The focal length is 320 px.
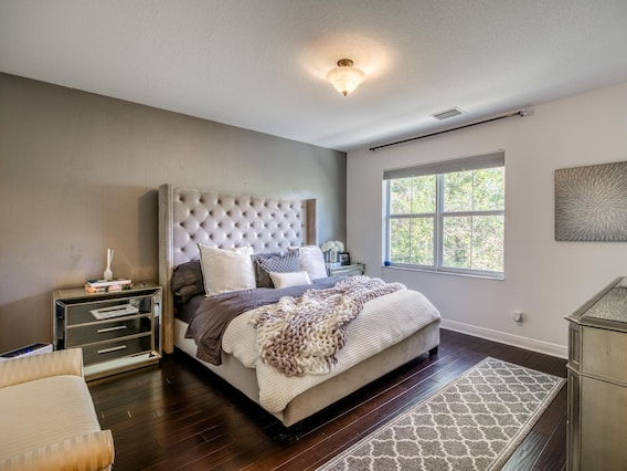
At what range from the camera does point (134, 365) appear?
2984mm

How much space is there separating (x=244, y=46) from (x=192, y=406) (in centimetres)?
260

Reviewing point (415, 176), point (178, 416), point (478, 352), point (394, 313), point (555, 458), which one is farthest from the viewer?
point (415, 176)

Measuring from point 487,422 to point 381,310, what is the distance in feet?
3.36

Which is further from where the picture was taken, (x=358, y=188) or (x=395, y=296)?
(x=358, y=188)

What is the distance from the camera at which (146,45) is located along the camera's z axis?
227 cm

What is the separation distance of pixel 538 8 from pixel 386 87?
1246mm

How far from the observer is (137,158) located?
11.1 ft

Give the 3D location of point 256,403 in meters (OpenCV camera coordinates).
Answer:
(-0.40, 1.20, 2.32)

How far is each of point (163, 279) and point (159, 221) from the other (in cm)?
60

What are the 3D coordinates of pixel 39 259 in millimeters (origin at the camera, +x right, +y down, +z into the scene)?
(-2374, 206, 2897)

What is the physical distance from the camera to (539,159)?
322 cm

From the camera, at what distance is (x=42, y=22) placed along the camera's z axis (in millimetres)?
2072

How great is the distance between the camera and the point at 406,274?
14.8ft

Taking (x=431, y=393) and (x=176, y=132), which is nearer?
(x=431, y=393)

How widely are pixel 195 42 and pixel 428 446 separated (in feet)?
9.83

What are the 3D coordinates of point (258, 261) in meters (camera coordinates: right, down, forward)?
(-0.58, 0.28, 3.45)

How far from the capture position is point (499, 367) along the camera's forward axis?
288 cm

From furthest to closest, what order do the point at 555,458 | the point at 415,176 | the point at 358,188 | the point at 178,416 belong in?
the point at 358,188 → the point at 415,176 → the point at 178,416 → the point at 555,458

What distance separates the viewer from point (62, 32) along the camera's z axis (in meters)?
2.17

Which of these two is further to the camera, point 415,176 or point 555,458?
point 415,176

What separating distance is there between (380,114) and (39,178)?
3.30 meters

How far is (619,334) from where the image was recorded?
1.09 m
